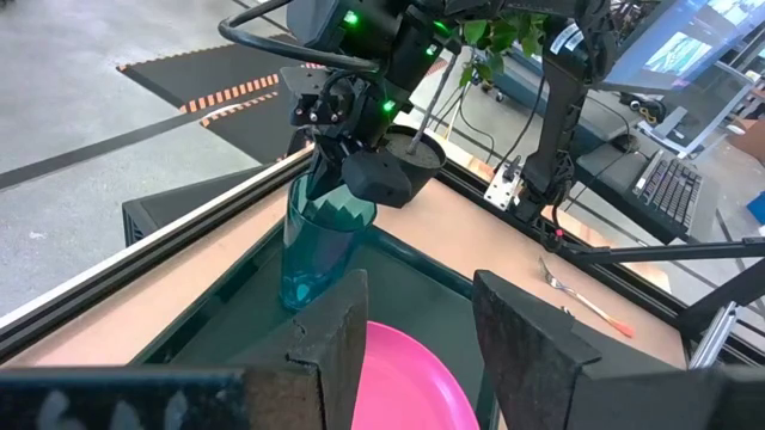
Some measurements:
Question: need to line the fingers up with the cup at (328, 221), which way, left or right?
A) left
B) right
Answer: A)

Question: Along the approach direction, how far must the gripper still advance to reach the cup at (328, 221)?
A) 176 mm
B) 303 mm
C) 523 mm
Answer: B)

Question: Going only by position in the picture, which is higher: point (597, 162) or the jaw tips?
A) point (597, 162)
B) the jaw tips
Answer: A)

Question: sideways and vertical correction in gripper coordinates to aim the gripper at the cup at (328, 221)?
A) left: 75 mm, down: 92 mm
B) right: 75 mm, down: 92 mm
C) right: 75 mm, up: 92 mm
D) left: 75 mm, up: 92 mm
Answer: A)

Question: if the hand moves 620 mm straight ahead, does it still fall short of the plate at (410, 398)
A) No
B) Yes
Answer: A)

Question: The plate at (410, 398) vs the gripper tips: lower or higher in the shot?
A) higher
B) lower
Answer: B)

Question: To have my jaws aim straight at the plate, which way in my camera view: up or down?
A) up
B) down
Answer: B)

